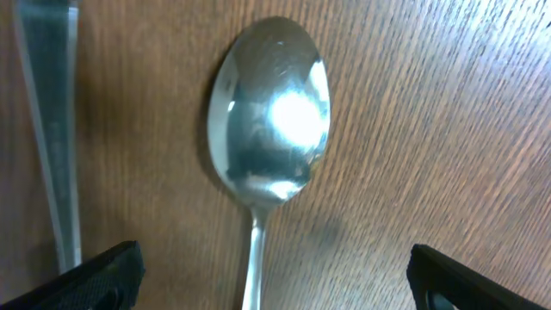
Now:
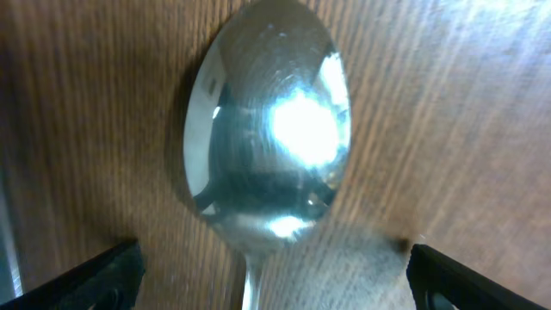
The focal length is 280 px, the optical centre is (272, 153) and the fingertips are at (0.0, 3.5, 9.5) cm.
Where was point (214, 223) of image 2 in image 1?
[228, 187]
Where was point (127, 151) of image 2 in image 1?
[165, 131]
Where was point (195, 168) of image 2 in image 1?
[215, 145]
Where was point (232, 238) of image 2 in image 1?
[241, 197]
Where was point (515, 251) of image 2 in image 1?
[475, 219]
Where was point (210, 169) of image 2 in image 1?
[227, 146]
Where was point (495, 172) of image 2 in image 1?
[450, 149]
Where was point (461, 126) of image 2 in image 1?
[419, 112]
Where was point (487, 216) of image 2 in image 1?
[448, 187]
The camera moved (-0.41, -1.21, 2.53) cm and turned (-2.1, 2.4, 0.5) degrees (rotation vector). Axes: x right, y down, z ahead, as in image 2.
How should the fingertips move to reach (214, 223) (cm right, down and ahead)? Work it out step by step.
In image 1: (228, 187)
Lens distortion: small
Corrected for the turn = (228, 187) rotated by (2.1, -2.4, -0.5) degrees = (216, 177)
Disparity in y = 177 - 223 = -46 px
Pixels from centre = 177 - 153 = 24 px
Depth = (focal length * move down - pixels from centre * move ahead) / disparity = (280 * (-1.21) - 24 * 2.53) / (-46) = (-338.8 - 60.72) / (-46) = -399.52 / (-46) = 8.7 cm
Right of the camera = (x - centre x) * depth / focal length = (214 - 272) * 8.7 / 280 = -1.8 cm
Down from the camera = (y - centre y) * depth / focal length = (223 - 153) * 8.7 / 280 = 2.2 cm
Offset = (right, down, depth) - fingertips = (-1.8, 2.2, 8.7) - (0.0, 3.5, 9.5) = (-1.8, -1.3, -0.8) cm
Between the fingers? maybe
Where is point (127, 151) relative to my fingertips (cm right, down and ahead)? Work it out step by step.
In image 1: (165, 131)
Lens distortion: small
Corrected for the turn = (165, 131) rotated by (2.1, -2.4, -0.5) degrees = (151, 121)
Disparity in y = 121 - 151 = -30 px
Pixels from centre = 121 - 153 = -32 px
Depth = (focal length * move down - pixels from centre * move ahead) / disparity = (280 * (-1.21) - (-32) * 2.53) / (-30) = (-338.8 - (-80.96)) / (-30) = -257.84 / (-30) = 8.6 cm
Right of the camera = (x - centre x) * depth / focal length = (127 - 272) * 8.6 / 280 = -4.5 cm
Down from the camera = (y - centre y) * depth / focal length = (151 - 153) * 8.6 / 280 = -0.1 cm
Offset = (right, down, depth) - fingertips = (-4.5, -0.1, 8.6) - (0.0, 3.5, 9.5) = (-4.5, -3.6, -0.9) cm
Between the fingers? no
